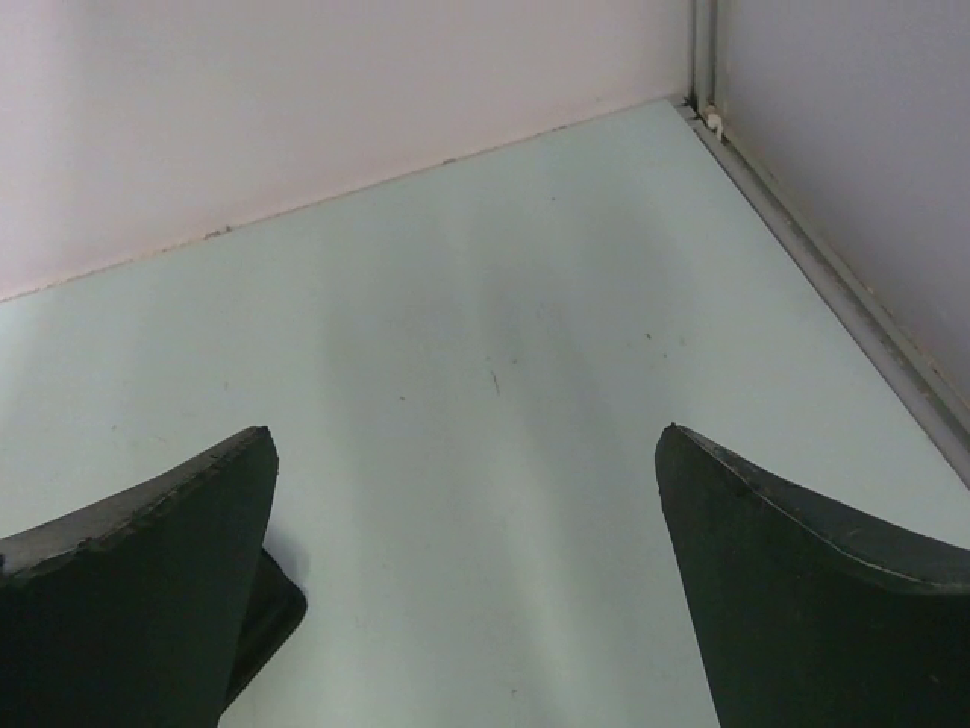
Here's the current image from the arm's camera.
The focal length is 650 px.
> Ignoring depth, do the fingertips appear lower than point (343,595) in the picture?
No.
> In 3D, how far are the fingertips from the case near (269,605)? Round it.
Something like 30 centimetres.
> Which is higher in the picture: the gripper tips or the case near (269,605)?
In the picture, the gripper tips appear higher than the case near (269,605).
